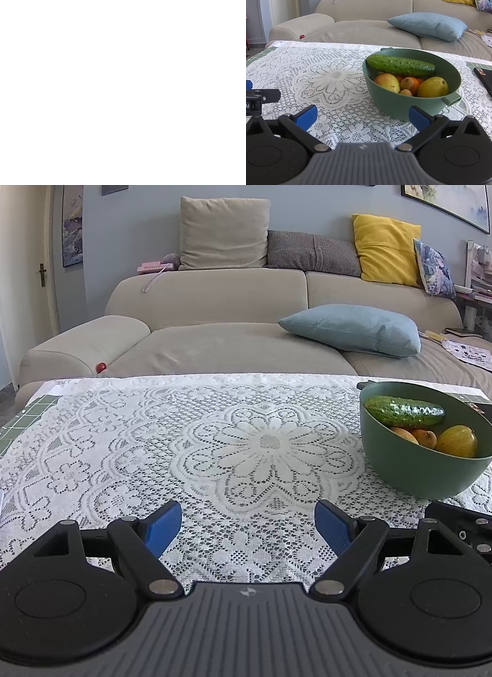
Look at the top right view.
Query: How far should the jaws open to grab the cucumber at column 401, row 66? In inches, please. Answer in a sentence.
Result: To fit around the cucumber at column 401, row 66, the fingers should spread 1.4 in.
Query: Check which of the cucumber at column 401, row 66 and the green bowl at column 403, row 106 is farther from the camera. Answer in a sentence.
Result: Ranking the cucumber at column 401, row 66 and the green bowl at column 403, row 106 by depth, the farther comes out as the cucumber.
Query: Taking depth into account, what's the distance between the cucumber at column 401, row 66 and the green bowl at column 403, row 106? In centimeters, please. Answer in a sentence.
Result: The Euclidean distance from the cucumber at column 401, row 66 to the green bowl at column 403, row 106 measures 10.5 cm.
